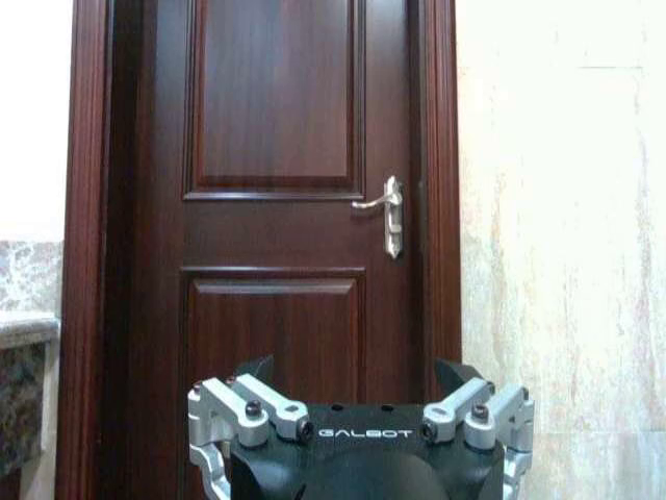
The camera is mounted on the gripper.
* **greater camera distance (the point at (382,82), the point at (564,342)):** The point at (382,82).
